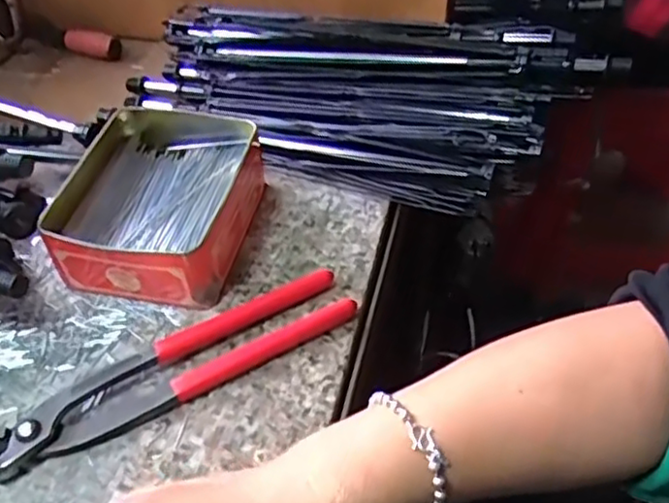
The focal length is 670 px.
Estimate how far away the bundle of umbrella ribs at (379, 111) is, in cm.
49.8
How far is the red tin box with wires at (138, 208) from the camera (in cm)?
40.9
